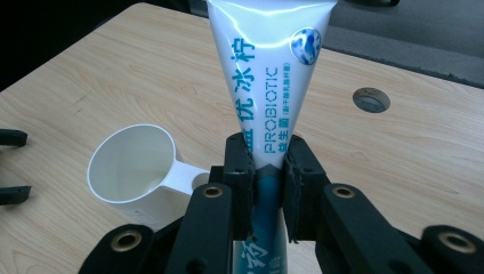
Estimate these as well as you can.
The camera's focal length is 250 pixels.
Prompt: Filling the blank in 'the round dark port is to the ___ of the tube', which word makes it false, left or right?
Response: Left

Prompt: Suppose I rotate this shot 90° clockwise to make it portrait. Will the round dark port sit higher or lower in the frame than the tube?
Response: Lower

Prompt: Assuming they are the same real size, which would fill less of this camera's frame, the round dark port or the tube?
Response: The round dark port

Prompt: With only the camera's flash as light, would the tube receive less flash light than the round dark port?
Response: No

